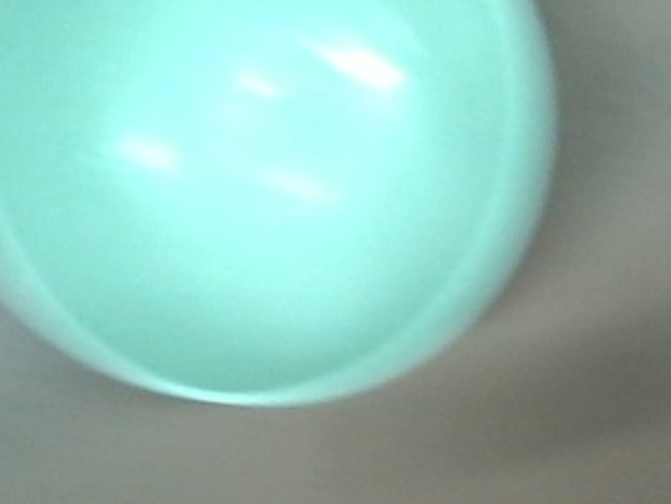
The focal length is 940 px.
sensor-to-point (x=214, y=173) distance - 268 mm.
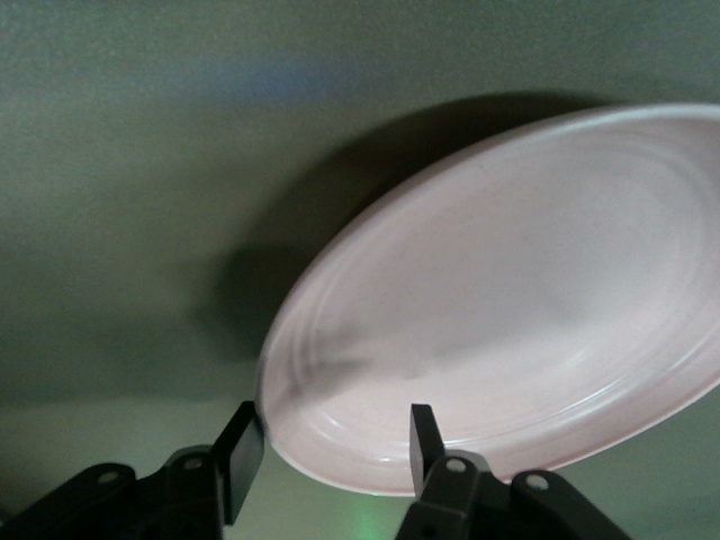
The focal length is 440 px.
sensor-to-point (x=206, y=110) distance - 101 mm.
